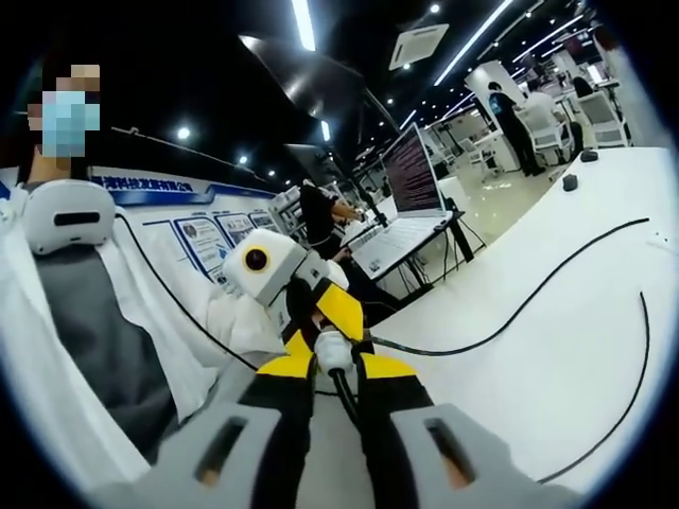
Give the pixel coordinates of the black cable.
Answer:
(346, 395)

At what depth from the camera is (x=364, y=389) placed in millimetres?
76

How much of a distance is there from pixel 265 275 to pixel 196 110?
3146 mm

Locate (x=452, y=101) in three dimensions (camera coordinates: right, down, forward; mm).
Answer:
(3062, -4209, 4426)

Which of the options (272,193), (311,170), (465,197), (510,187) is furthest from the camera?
(272,193)

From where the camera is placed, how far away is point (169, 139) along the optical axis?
6.765 feet

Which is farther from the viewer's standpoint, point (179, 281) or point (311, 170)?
point (311, 170)

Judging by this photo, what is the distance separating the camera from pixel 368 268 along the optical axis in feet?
1.835

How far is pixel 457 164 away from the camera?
15.977 feet

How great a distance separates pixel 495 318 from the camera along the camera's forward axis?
1.051ft

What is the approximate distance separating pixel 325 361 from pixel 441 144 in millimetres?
6269

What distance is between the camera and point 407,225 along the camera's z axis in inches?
25.92

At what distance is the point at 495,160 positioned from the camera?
3.189 m

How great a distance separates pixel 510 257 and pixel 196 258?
93.26 inches

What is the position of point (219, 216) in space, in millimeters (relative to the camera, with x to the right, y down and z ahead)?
(-1612, -526, 2660)

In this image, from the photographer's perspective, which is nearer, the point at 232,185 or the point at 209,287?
the point at 209,287

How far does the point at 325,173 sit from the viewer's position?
153.0cm

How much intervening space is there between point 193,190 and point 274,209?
2.027 meters
